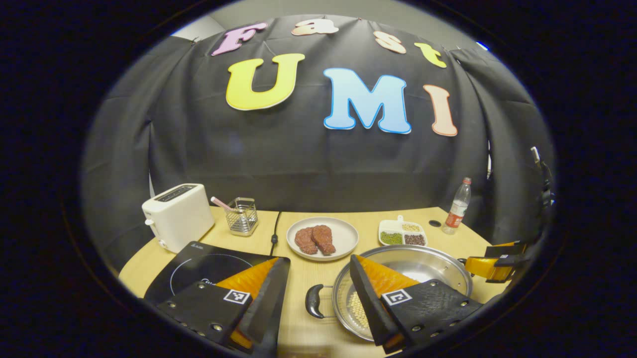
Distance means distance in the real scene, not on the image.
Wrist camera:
Distance between pixel [397, 256] and pixel [390, 141] please 514mm
Could you estimate how far pixel [390, 141] is from the camera? 608mm
What's the distance to pixel [305, 91] from the camera position? 535mm
How far back from the lens is pixel [388, 246]? 313mm
How far from the camera would you say pixel [397, 256] is? 299mm
